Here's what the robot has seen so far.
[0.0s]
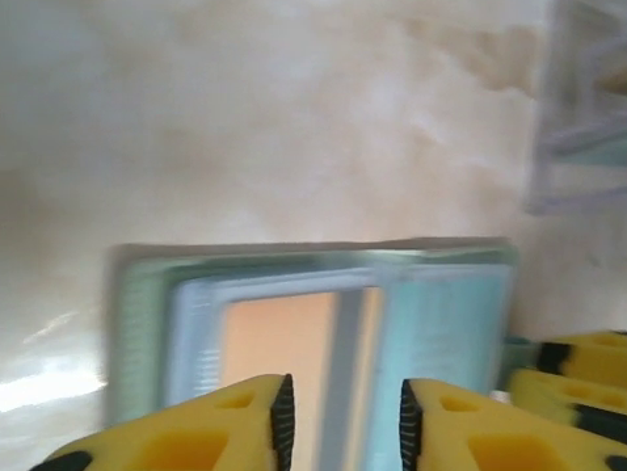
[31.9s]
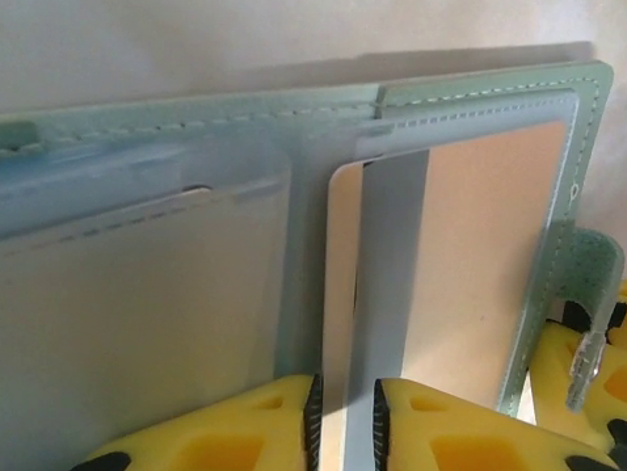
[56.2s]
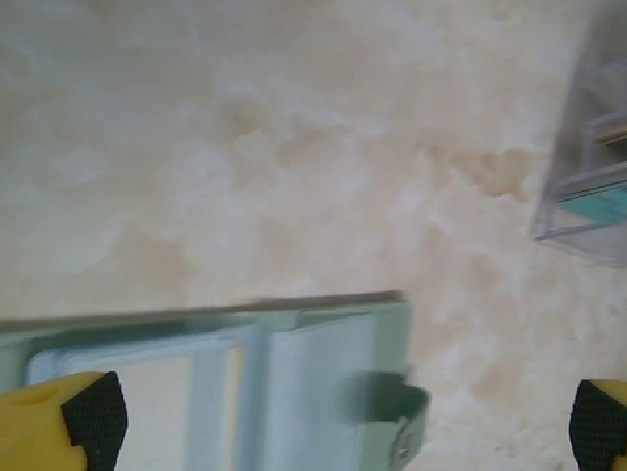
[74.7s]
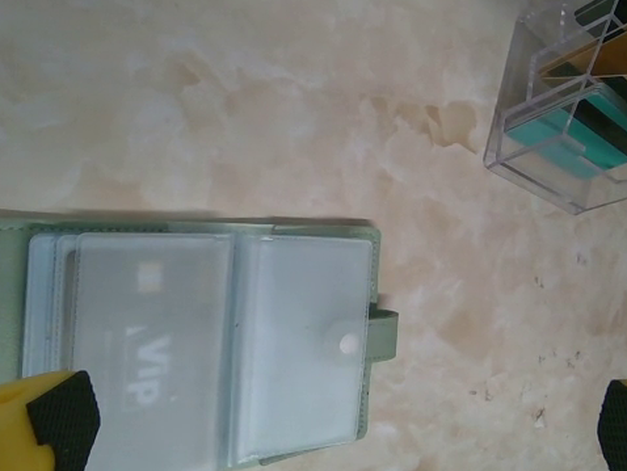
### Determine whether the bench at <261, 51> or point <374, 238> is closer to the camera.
The bench at <261, 51>.

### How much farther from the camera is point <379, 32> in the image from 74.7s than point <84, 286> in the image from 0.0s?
0.118 metres.

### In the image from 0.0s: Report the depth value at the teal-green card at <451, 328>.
Around 0.194 metres.

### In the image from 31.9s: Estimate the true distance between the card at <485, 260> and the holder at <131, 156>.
Around 0.074 metres.

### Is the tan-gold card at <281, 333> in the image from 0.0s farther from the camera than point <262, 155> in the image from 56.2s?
No.

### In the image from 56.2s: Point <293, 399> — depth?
Around 0.199 metres.

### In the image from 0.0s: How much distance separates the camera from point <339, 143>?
Around 0.157 metres.

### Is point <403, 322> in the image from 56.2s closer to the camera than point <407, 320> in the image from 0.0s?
No.

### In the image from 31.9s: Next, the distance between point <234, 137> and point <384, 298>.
Around 0.042 metres.

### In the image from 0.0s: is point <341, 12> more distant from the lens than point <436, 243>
No.

